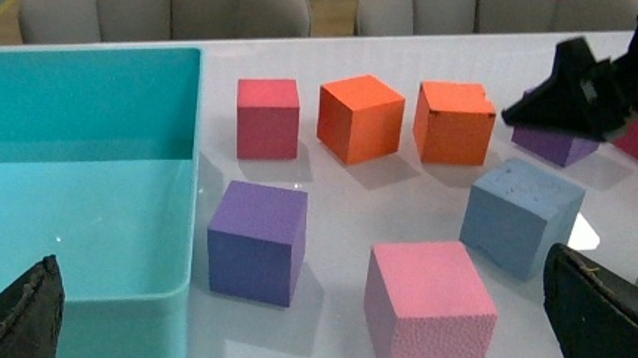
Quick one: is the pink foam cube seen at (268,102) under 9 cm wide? yes
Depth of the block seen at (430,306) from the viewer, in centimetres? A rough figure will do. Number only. 33
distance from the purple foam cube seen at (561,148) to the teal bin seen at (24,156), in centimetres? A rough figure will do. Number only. 52
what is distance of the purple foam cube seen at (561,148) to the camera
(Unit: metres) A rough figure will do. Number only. 0.56
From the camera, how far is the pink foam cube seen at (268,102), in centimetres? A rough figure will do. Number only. 55
